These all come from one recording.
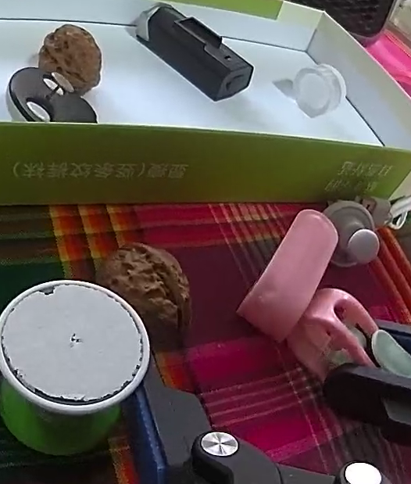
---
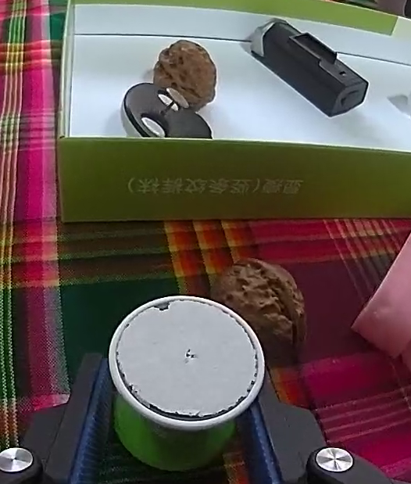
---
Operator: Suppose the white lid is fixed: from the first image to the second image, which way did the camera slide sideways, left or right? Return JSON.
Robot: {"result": "left"}
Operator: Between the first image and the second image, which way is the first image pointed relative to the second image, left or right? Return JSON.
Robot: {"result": "right"}
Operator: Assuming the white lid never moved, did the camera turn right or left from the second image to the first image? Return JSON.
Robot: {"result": "right"}
